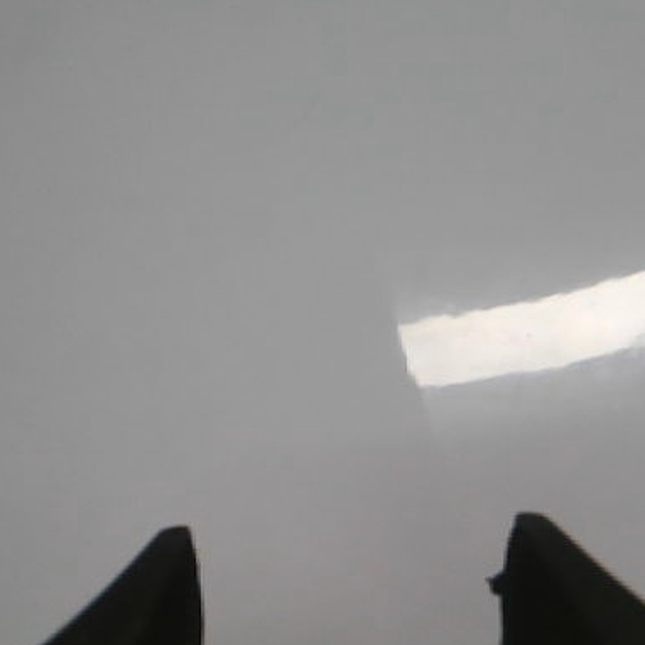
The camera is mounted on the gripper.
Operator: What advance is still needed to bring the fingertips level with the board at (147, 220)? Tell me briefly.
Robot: The approach depth from the fingertips to the board at (147, 220) is about 0.254 meters.
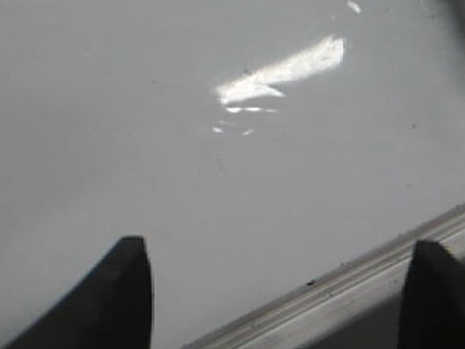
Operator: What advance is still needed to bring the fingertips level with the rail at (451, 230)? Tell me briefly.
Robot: The approach depth from the fingertips to the rail at (451, 230) is about 0.120 meters.
